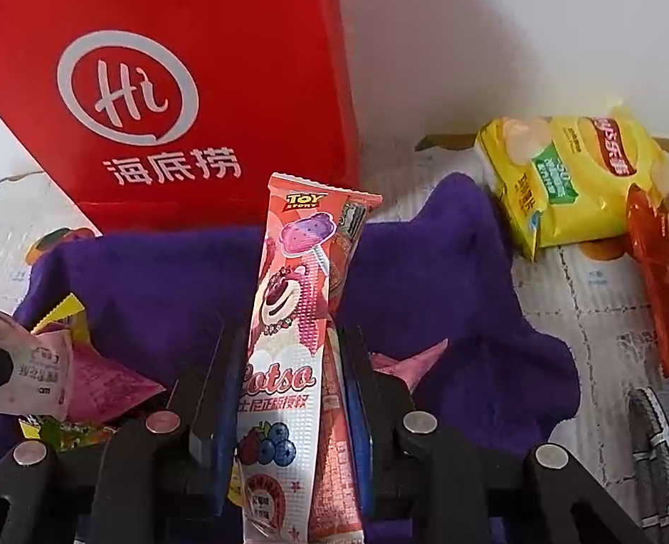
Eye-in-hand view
[request] I wonder if the spot at pixel 246,6 is further away from the camera than the spot at pixel 66,270. Answer yes or no.
[reply] No
[request] Now determine: the spot at pixel 374,478 or the spot at pixel 1,404, which is farther from the camera?
[reply] The spot at pixel 1,404
[request] Please tell me the depth of the spot at pixel 633,183 as seen from the camera. Answer in cm.
[reply] 25.6 cm
[request] I need to know if the spot at pixel 142,373 is closer than 20 cm to the camera. Answer yes or no.
[reply] No
[request] Find the distance between the spot at pixel 208,258 and the camera. Answer in cm.
[reply] 29.4 cm
[request] How long would a straight line from the spot at pixel 246,6 to the spot at pixel 142,373 be, in cm?
[reply] 23.0 cm
